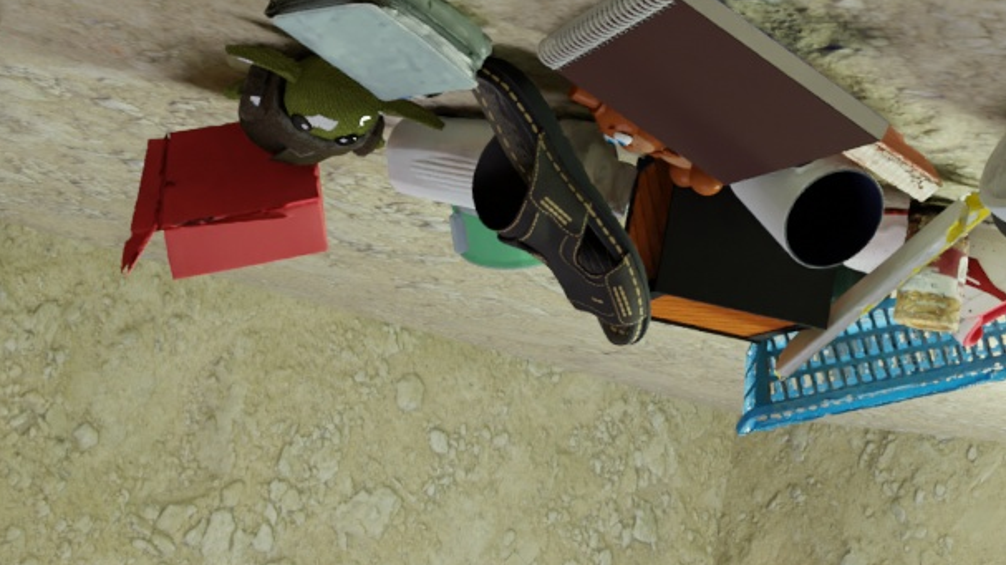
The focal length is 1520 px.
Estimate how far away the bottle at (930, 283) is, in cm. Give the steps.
Opposite edges: (964, 232), (955, 332)
Actual span parallel to the image plane ≈ 8.6 cm
Apparent span = √((964 - 955)² + (332 - 232)²) = 100 px
Distance = focal length × actual span / apparent span = 1520 × 8.6 / 100 = 130.7 cm
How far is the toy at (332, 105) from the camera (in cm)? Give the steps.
Opposite edges: (227, 46), (444, 127)
Actual span parallel to the image plane ≈ 18.6 cm
Apparent span = √((444 - 227)² + (127 - 46)²) = 232 px
Distance = focal length × actual span / apparent span = 1520 × 18.6 / 232 = 121.9 cm
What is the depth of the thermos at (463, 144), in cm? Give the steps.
Opposite edges: (385, 162), (636, 169)
Actual span parallel to the image plane ≈ 21.2 cm
Apparent span = √((636 - 385)² + (169 - 162)²) = 251 px
Distance = focal length × actual span / apparent span = 1520 × 21.2 / 251 = 128.4 cm
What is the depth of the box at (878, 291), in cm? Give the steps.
Opposite edges: (775, 371), (979, 202)
Actual span parallel to the image plane ≈ 21.4 cm
Apparent span = √((979 - 775)² + (371 - 202)²) = 265 px
Distance = focal length × actual span / apparent span = 1520 × 21.4 / 265 = 122.7 cm
